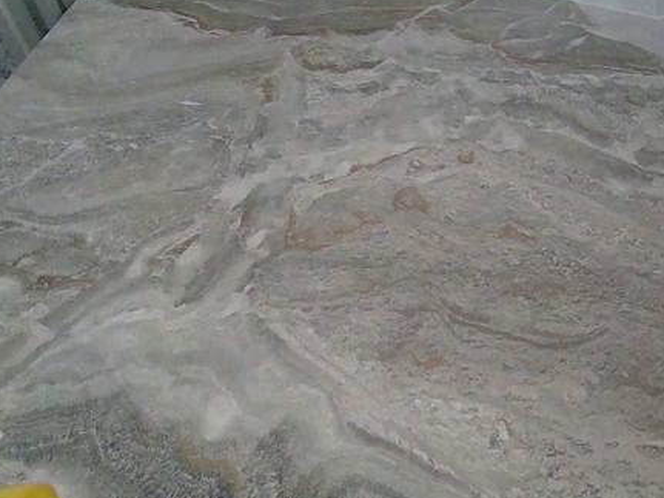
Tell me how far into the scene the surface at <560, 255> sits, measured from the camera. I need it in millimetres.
206

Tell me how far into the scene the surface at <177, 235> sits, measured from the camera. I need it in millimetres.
243

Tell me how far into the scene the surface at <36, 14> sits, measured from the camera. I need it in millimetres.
457

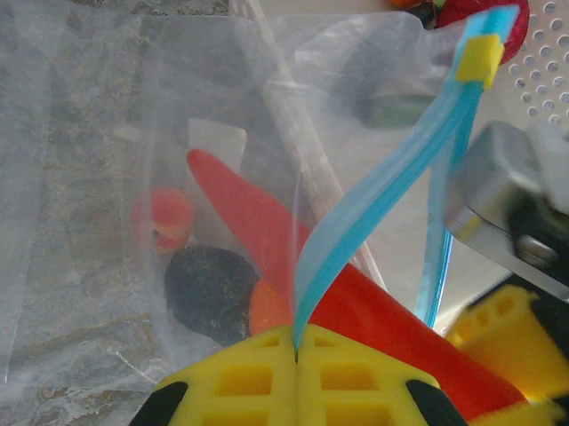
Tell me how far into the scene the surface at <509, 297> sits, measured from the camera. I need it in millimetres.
141

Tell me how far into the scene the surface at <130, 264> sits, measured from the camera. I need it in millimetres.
254

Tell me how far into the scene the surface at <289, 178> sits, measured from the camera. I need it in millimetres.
288

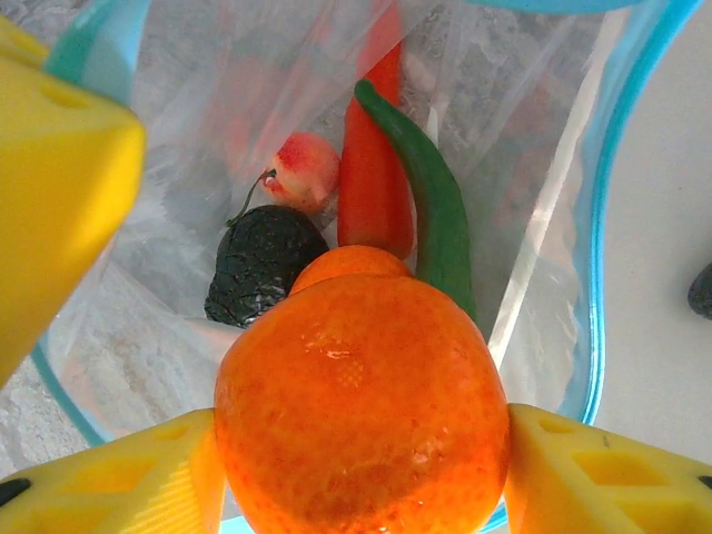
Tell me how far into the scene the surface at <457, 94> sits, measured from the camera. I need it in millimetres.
249

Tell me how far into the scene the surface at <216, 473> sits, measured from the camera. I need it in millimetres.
85

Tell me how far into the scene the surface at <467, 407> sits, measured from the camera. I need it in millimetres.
76

